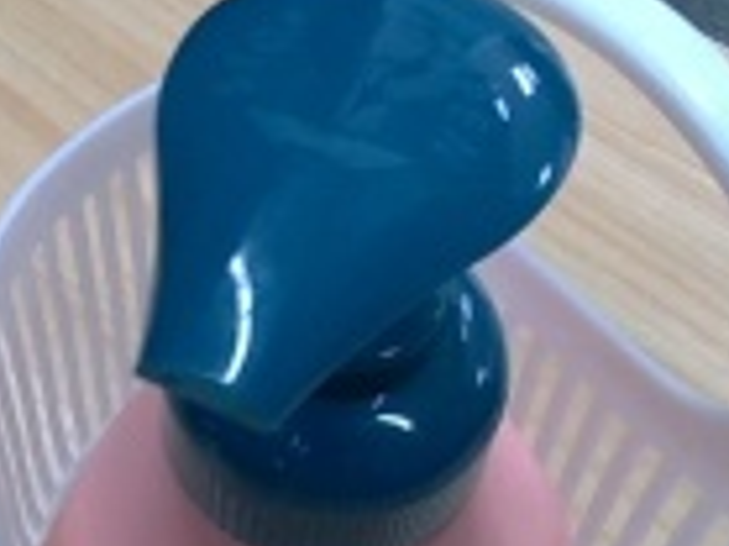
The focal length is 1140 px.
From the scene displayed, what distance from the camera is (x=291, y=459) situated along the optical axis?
0.378 feet

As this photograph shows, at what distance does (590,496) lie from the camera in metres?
0.19

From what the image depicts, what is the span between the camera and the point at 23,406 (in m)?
0.18

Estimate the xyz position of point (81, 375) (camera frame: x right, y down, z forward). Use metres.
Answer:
(-0.051, 0.018, 0.199)

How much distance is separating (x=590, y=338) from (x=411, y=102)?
9.3 centimetres

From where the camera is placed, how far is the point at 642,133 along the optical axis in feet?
1.09

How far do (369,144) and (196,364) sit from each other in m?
0.02

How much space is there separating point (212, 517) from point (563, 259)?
0.630ft

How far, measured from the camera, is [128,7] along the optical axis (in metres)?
0.35

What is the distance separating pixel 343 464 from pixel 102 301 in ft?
0.32

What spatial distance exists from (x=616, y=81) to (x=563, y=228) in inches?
2.32

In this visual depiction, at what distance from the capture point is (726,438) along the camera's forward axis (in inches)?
6.32

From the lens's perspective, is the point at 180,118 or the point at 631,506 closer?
the point at 180,118

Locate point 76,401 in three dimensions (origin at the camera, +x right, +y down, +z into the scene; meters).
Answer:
(-0.052, 0.023, 0.199)

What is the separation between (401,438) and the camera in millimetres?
116

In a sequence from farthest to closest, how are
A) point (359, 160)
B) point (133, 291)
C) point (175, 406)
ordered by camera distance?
point (133, 291) → point (175, 406) → point (359, 160)

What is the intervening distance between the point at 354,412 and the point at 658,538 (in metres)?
0.09

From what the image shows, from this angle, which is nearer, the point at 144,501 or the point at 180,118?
the point at 180,118

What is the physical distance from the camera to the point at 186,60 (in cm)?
9.1

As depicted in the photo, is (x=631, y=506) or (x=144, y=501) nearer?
(x=144, y=501)

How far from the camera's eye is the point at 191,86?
0.09m

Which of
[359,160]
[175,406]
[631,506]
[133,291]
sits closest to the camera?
[359,160]

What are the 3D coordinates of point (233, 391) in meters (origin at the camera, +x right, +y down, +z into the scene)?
(-0.009, 0.008, 0.075)
